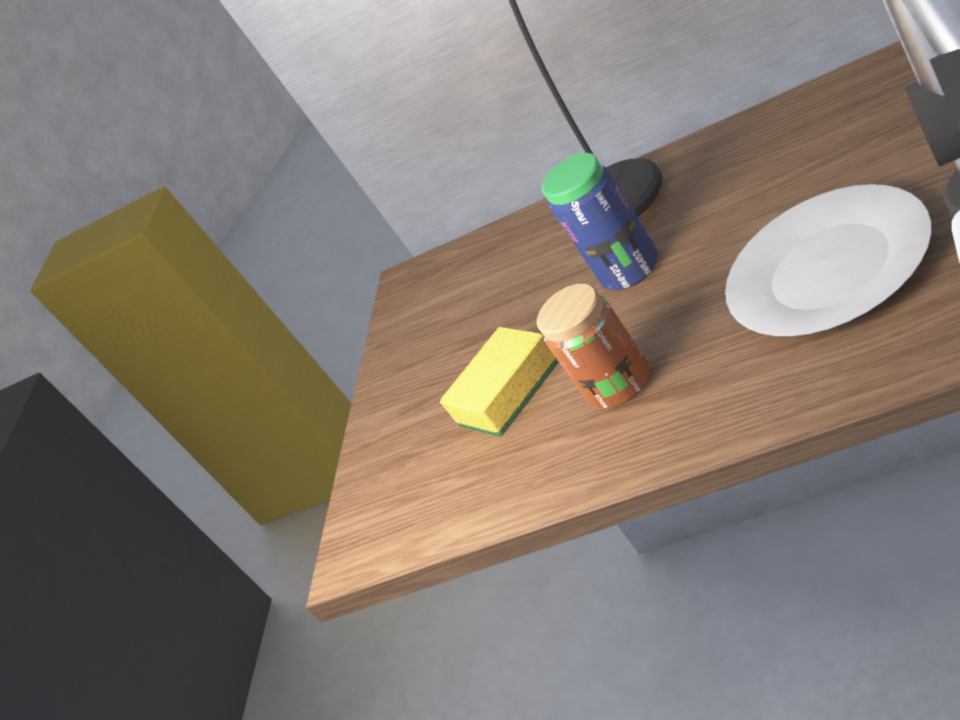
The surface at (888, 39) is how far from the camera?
1.65 m
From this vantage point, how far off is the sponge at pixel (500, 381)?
1.39 m
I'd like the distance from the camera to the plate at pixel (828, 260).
1.31 m
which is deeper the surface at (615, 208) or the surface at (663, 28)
the surface at (663, 28)
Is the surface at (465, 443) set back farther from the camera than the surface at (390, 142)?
no
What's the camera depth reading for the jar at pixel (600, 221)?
1.40 m
